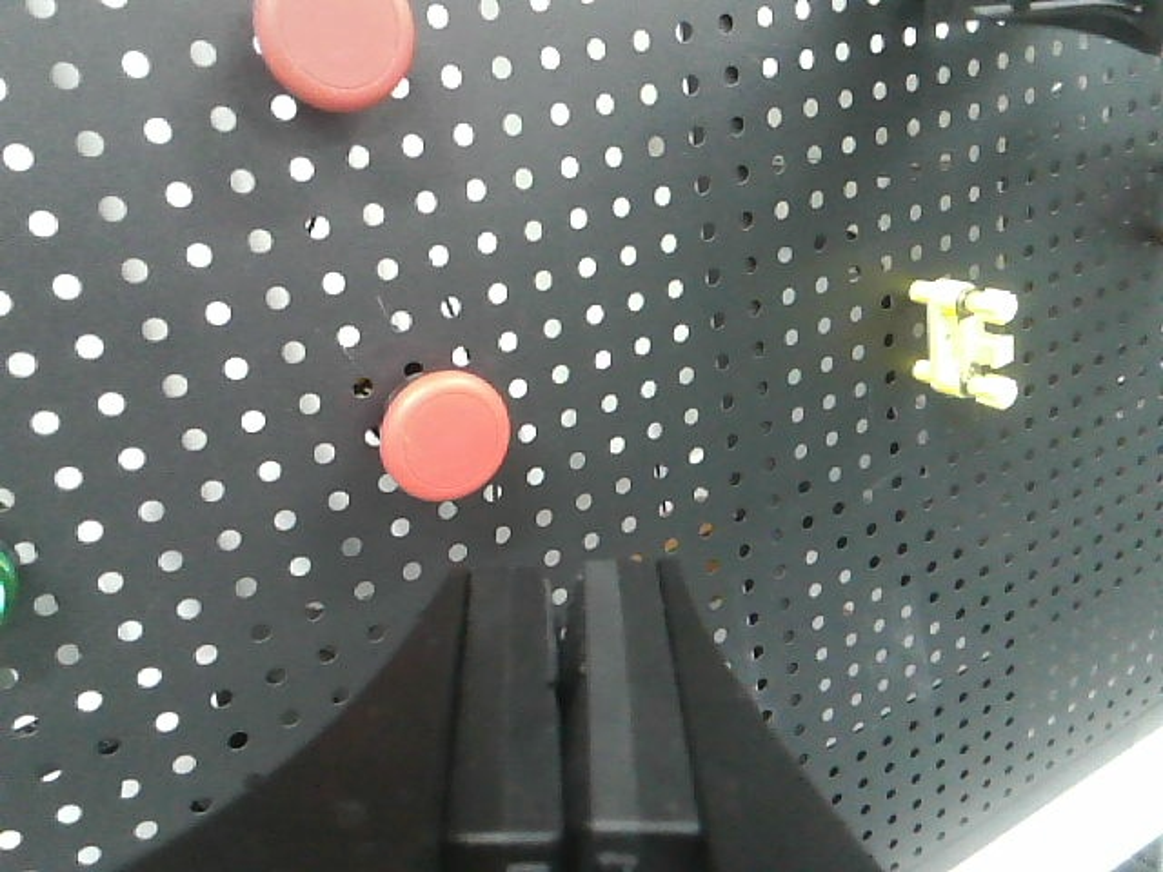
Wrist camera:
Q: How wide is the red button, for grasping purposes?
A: 38 millimeters.
